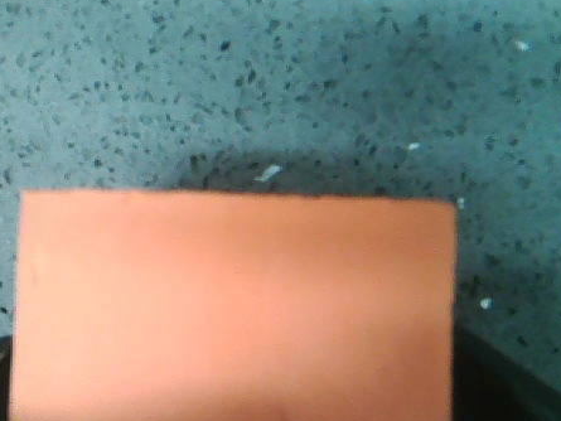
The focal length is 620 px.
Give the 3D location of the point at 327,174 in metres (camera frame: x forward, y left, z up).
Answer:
(0.145, -0.011, 0.008)

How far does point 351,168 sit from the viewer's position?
14.5 centimetres

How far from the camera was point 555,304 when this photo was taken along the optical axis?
143mm

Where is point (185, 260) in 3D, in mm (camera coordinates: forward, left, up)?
(82, 13, -7)

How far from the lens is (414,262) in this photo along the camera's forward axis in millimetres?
83

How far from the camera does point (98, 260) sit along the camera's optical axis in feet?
0.268

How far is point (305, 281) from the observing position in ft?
0.270

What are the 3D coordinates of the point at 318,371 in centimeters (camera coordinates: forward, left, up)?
(8.1, -0.5, -2.1)

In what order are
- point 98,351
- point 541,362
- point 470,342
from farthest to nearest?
point 541,362
point 470,342
point 98,351

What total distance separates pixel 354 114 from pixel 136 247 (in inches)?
3.11

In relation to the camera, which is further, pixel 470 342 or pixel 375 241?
pixel 470 342

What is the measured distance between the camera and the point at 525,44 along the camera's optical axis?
0.149 m

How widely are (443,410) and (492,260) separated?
0.069 m

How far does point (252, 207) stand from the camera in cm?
8.3

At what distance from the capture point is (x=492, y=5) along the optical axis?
150 mm

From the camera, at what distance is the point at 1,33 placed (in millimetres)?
146

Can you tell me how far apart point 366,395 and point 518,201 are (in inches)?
3.20

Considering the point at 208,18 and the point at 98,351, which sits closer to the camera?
the point at 98,351

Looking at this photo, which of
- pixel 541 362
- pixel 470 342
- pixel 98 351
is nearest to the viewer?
pixel 98 351

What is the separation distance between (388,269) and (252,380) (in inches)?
0.90

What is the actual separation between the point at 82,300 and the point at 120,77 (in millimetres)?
79

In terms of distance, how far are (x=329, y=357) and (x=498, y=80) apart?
0.093 m

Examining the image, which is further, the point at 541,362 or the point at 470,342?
the point at 541,362
